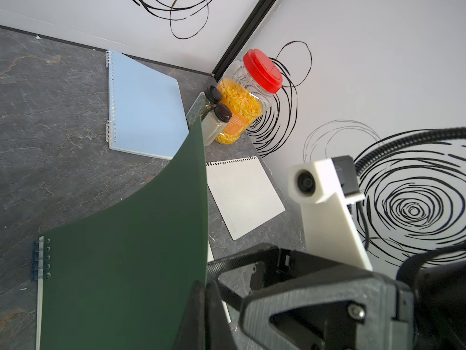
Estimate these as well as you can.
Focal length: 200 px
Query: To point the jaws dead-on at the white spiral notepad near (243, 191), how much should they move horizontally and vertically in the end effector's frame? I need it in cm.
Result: Aligning the claw with the white spiral notepad near (243, 191) in the end effector's frame takes 10.0 cm right and 18.0 cm down.
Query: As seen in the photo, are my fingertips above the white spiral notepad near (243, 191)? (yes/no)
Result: No.
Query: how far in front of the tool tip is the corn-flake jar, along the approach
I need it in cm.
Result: The corn-flake jar is 41.9 cm ahead.
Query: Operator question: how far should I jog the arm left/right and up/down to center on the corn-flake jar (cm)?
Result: 10.2 cm right and 6.7 cm up in the end effector's frame.
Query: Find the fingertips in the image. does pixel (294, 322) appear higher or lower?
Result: In the image, pixel (294, 322) appears lower than the fingertips.
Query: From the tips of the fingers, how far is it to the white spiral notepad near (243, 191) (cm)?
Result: The fingertips are 43.8 cm from the white spiral notepad near (243, 191).
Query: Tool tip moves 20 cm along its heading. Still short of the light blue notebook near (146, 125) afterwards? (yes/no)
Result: Yes
